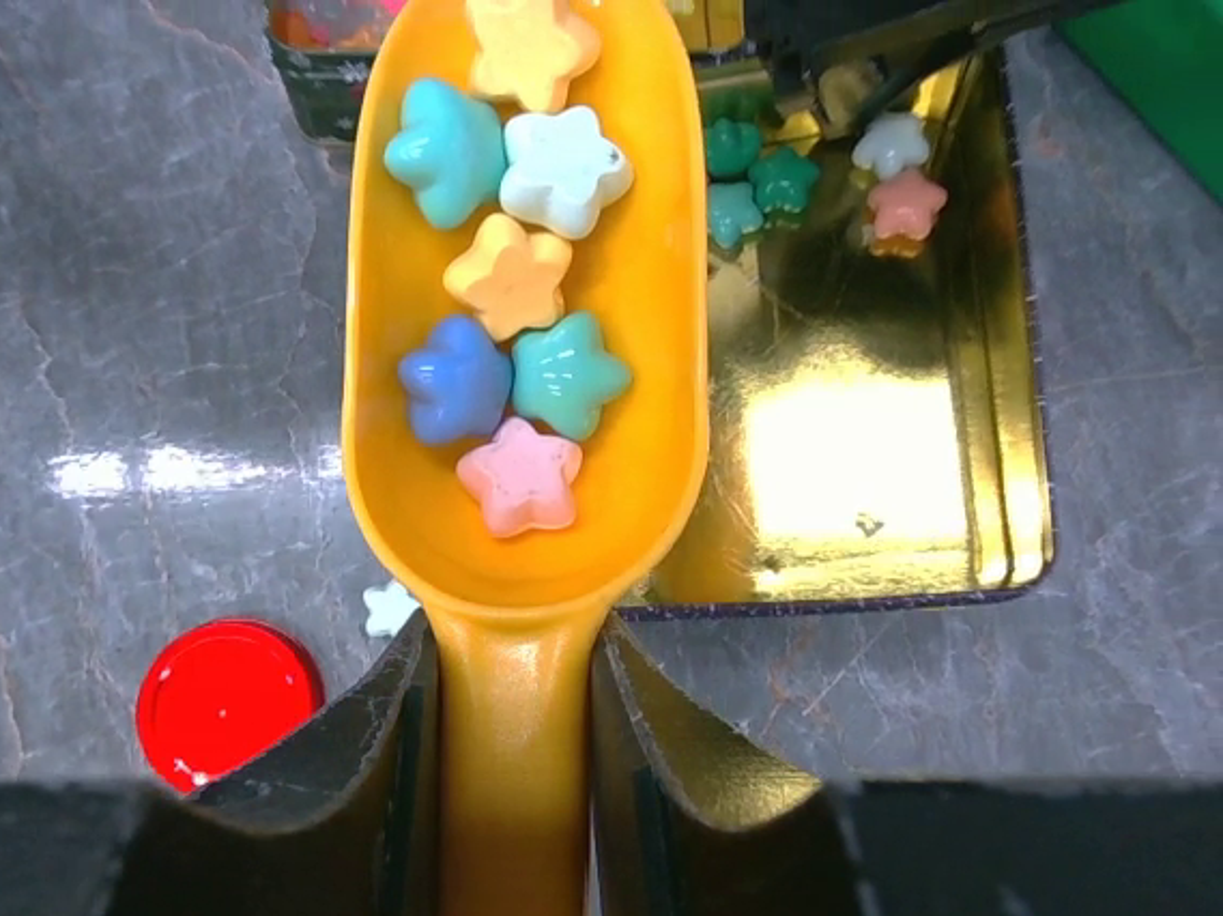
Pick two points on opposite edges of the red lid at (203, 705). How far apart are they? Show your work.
Real span ~ 6.4 cm
Opposite edges: (142, 742), (300, 647)
Span in pixels = sqrt((300 - 142)**2 + (742 - 647)**2) = 184 px
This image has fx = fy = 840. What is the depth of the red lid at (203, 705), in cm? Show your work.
Depth = focal length * real span / span in pixels = 840 * 6.4 / 184 = 29.2 cm
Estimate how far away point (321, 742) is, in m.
0.090
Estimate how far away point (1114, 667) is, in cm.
32.6
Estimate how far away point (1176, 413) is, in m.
0.342
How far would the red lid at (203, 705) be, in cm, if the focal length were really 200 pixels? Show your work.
Depth = focal length * real span / span in pixels = 200 * 6.4 / 184 = 7.0 cm
